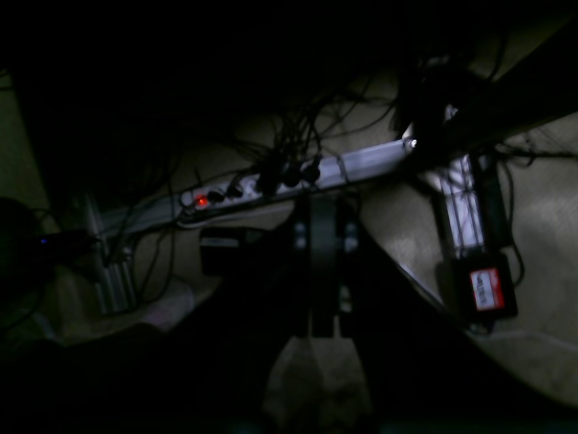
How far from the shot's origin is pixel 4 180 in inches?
28.20

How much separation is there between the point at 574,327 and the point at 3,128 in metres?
1.146

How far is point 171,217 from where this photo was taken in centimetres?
65.6

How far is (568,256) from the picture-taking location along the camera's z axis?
510 millimetres

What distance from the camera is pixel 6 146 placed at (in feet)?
2.343

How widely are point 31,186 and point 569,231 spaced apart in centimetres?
102.6

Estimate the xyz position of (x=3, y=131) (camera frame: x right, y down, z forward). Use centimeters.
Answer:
(-57.7, -17.4, 71.3)

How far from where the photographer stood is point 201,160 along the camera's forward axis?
639 millimetres

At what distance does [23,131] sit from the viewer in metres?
0.716

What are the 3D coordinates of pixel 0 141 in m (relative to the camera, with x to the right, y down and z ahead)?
(-0.584, -0.154, 0.714)

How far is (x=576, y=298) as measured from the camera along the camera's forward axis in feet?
1.673

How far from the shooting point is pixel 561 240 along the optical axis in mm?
511

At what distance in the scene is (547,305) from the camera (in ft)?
1.721

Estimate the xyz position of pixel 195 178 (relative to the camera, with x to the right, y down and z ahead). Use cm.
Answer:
(-17.5, -7.3, 64.5)
